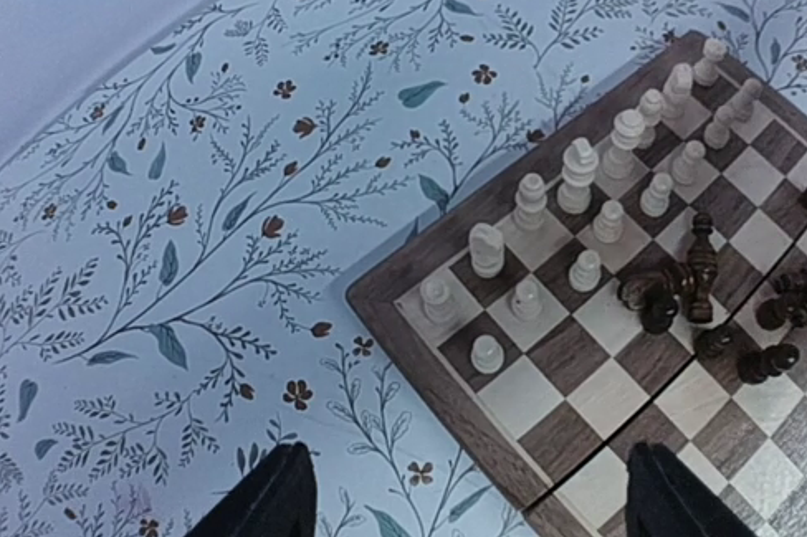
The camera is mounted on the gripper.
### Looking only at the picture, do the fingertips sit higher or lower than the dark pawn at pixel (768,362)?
lower

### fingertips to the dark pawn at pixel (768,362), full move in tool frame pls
right 13.5 cm, down 8.0 cm and forward 10.6 cm

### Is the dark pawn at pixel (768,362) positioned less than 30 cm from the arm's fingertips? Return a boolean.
true

